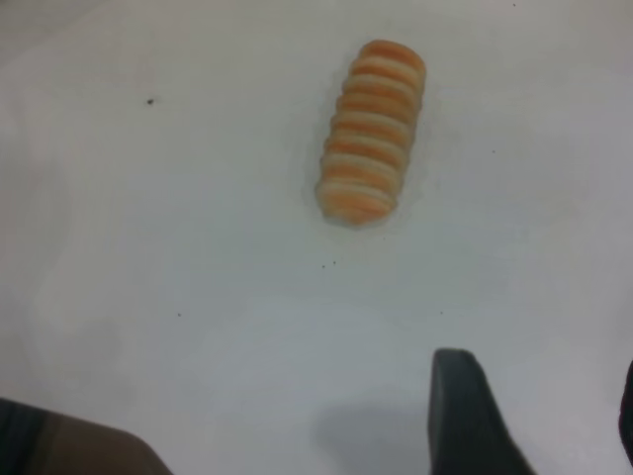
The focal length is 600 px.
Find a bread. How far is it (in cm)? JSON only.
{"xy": [371, 132], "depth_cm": 43.4}
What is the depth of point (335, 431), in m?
0.418
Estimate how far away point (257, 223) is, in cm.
45.5
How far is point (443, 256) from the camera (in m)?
0.453
